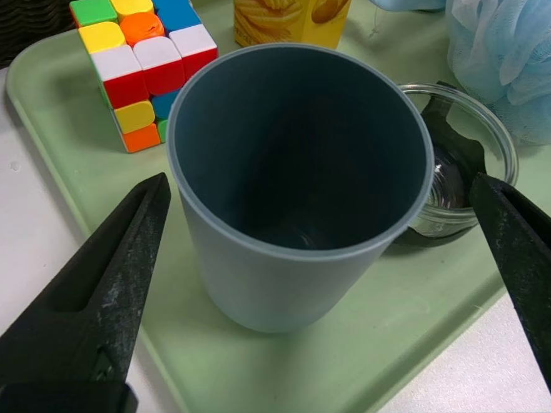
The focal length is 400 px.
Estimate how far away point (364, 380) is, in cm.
17.9
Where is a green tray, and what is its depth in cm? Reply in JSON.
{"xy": [328, 370], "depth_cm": 18.0}
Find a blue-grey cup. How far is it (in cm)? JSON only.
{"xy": [300, 145], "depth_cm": 15.8}
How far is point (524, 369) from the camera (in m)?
0.191
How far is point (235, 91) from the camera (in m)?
0.129
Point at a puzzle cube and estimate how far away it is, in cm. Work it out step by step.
Location: (147, 40)
Edges: (98, 79), (210, 36)
Apparent size = √((210 - 98)² + (79 - 36)²) = 120 px
Actual size ≈ 5.6 cm
Distance = focal length × actual size / apparent size = 400 × 5.6 / 120 = 18.7 cm
